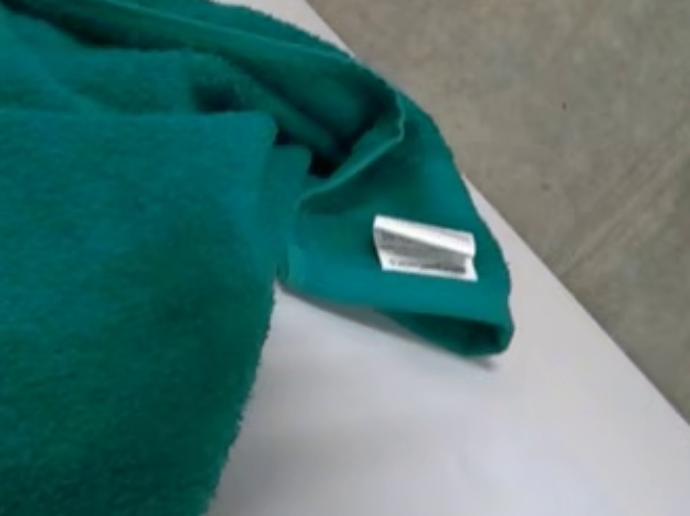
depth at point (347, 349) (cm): 33
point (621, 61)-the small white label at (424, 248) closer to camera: small white label at (424, 248)
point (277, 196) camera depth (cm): 36
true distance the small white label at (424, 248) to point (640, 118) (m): 0.26
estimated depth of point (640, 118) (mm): 559
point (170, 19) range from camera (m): 0.35
